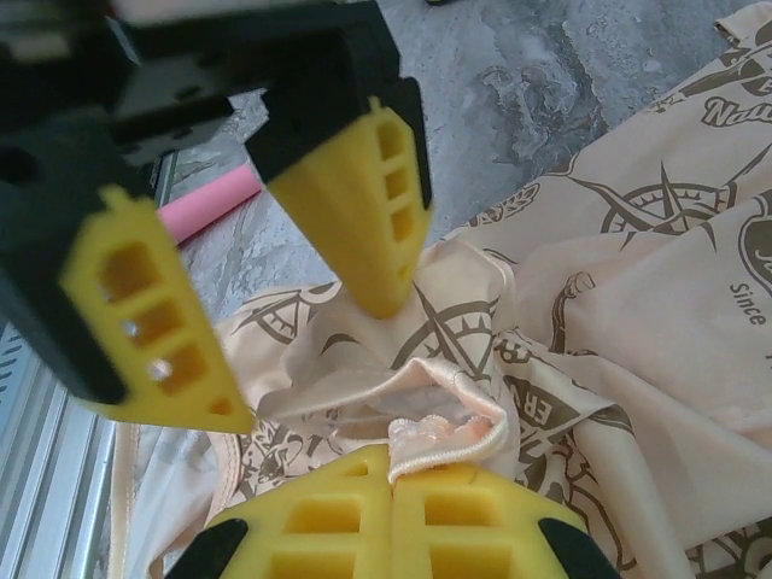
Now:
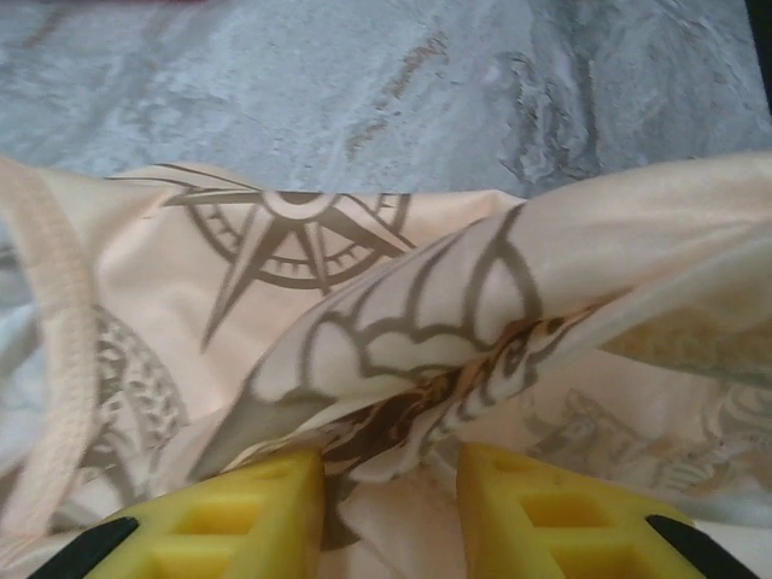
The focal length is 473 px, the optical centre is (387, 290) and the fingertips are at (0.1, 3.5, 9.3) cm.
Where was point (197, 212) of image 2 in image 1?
[263, 322]
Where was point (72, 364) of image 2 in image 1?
[224, 435]
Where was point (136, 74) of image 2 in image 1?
[235, 259]
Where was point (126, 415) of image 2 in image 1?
[257, 456]
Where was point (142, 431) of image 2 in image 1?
[267, 463]
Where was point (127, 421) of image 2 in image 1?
[258, 460]
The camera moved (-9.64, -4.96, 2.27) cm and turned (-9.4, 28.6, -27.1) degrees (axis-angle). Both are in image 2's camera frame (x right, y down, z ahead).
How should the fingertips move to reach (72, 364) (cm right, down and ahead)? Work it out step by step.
Same point in image 1: (224, 435)
Lens distortion: small
Without the rotation = (224, 435) rotated by (9.4, -28.6, 27.1) degrees = (-169, 203)
Disparity in x = -169 - 72 = -241 px
Pixels from centre = -169 - 387 = -556 px
Depth = (focal length * move right - pixels from centre * move ahead) / disparity = (473 * (-9.64) - (-556) * 2.27) / (-241) = (-4559.72 - (-1262.12)) / (-241) = -3297.6 / (-241) = 13.7 cm
Right of the camera = (x - centre x) * depth / focal length = (72 - 387) * 13.7 / 473 = -9.1 cm
Down from the camera = (y - centre y) * depth / focal length = (364 - 290) * 13.7 / 473 = 2.1 cm
Offset = (right, down, depth) - fingertips = (-9.1, 2.1, 13.7) - (0.1, 3.5, 9.3) = (-9.2, -1.4, 4.4) cm
Would the fingertips close on that exact spot? no
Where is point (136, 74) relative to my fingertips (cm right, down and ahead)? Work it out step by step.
Same point in image 1: (235, 259)
Lens distortion: small
Without the rotation = (235, 259) rotated by (9.4, -28.6, 27.1) degrees = (-41, -11)
Disparity in x = -41 - 136 = -177 px
Pixels from centre = -41 - 387 = -428 px
Depth = (focal length * move right - pixels from centre * move ahead) / disparity = (473 * (-9.64) - (-428) * 2.27) / (-177) = (-4559.72 - (-971.56)) / (-177) = -3588.16 / (-177) = 20.3 cm
Right of the camera ~ -10.9 cm
Down from the camera ~ -9.4 cm
Offset = (right, down, depth) - fingertips = (-10.9, -9.4, 20.3) - (0.1, 3.5, 9.3) = (-11.0, -12.9, 11.0) cm
Would the fingertips close on that exact spot? no
